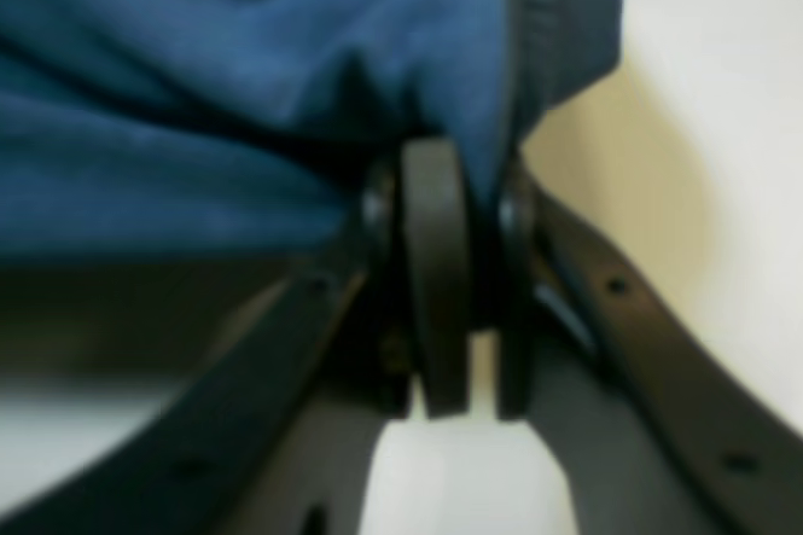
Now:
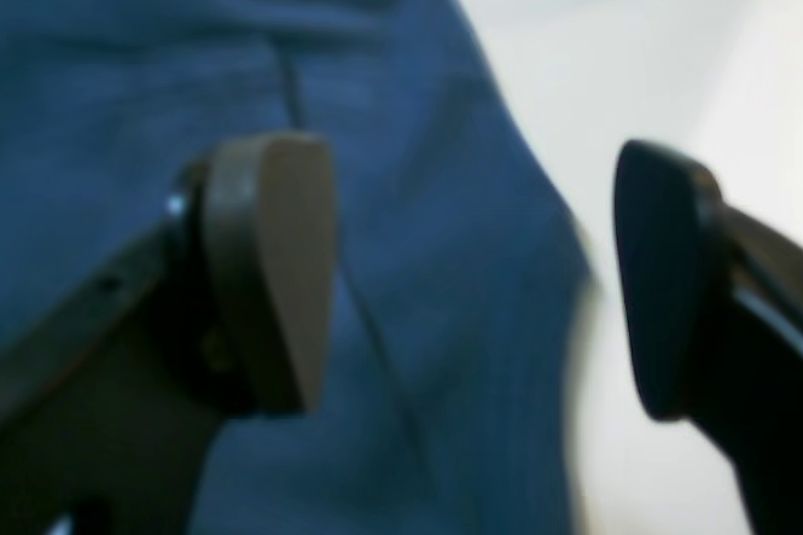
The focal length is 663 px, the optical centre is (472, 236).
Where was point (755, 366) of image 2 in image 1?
on the gripper
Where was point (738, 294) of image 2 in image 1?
on the gripper
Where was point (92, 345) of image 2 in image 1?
on the gripper
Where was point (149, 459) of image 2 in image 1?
on the gripper
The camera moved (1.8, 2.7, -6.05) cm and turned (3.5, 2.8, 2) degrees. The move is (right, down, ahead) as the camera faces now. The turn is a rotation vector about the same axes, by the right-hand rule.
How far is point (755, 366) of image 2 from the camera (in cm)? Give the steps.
Same point in image 1: it moves with the camera, so can't triangulate
Estimated depth ≈ 7.8 cm
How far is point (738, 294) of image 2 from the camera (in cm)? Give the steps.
Same point in image 1: it moves with the camera, so can't triangulate
Estimated depth ≈ 7.9 cm
